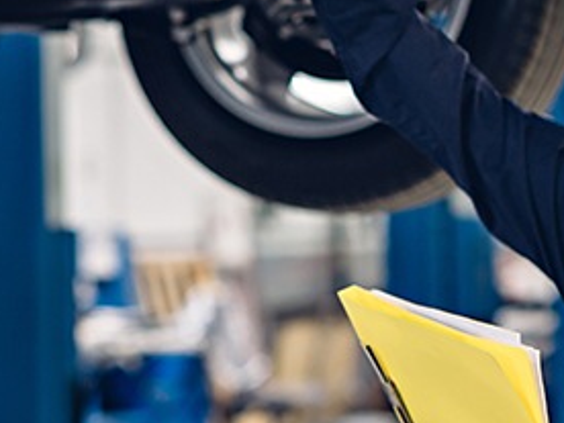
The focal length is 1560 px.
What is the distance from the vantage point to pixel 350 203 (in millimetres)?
2184

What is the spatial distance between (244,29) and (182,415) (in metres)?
6.33

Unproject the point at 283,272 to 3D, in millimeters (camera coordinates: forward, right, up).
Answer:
(11301, 6, -442)

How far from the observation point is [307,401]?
28.4 feet

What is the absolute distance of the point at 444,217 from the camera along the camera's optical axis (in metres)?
5.59

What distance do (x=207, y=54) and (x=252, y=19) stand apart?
0.14 m

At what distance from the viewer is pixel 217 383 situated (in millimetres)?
8518

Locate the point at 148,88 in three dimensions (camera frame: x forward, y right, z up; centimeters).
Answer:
(235, -20, 18)

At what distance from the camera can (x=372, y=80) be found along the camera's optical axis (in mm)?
1669

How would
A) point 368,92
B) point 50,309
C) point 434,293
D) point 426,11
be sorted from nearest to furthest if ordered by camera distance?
point 368,92, point 426,11, point 50,309, point 434,293

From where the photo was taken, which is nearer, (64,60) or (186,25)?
(186,25)

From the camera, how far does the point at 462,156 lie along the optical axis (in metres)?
1.71

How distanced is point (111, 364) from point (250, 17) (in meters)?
5.78

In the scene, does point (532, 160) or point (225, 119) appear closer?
point (532, 160)

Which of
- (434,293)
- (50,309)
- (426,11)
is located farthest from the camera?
(434,293)

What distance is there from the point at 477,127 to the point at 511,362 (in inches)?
16.1

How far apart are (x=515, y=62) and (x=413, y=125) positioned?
426 mm

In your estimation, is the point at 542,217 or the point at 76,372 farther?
the point at 76,372

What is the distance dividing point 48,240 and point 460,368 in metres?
2.30

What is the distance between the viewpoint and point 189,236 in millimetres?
10995

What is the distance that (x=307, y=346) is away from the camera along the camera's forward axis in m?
10.6

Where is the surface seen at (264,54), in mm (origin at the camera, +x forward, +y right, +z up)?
(2265, -25, 228)

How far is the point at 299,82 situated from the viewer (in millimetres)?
2268
